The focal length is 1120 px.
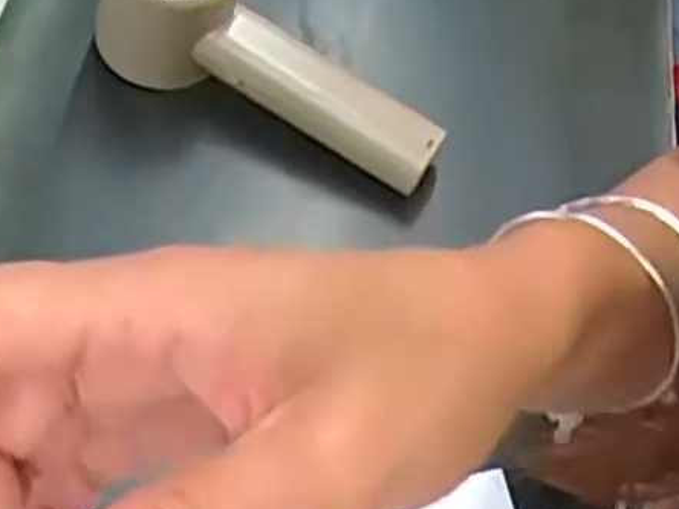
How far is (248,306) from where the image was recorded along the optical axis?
0.664 feet

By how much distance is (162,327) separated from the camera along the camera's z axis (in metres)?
0.194

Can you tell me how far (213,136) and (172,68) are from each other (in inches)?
1.34

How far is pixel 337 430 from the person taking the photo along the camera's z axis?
19.7 centimetres

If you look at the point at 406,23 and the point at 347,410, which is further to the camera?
the point at 406,23

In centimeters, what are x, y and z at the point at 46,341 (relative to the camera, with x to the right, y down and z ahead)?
(-5.1, 1.5, 19.3)

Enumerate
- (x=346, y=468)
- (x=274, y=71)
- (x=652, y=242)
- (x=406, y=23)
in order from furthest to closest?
(x=406, y=23)
(x=274, y=71)
(x=652, y=242)
(x=346, y=468)

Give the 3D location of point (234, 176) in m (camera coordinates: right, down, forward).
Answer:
(-0.045, -0.034, 0.479)

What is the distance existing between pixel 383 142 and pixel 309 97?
3.6cm

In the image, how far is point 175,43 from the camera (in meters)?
0.455

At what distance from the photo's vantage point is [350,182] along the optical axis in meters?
0.469

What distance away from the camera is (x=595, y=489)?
0.259 m

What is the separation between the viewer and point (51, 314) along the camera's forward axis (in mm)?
191

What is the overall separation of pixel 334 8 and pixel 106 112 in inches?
16.27

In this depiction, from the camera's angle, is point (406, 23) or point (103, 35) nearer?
point (103, 35)

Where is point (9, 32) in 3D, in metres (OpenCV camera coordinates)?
(-0.140, -0.094, 0.467)

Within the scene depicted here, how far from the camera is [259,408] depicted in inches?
8.04

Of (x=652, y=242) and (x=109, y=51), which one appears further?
(x=109, y=51)

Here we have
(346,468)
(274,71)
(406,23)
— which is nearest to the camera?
(346,468)

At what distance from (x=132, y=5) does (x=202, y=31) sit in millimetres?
30

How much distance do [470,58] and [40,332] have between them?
2.250ft

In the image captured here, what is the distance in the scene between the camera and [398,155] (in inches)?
18.18
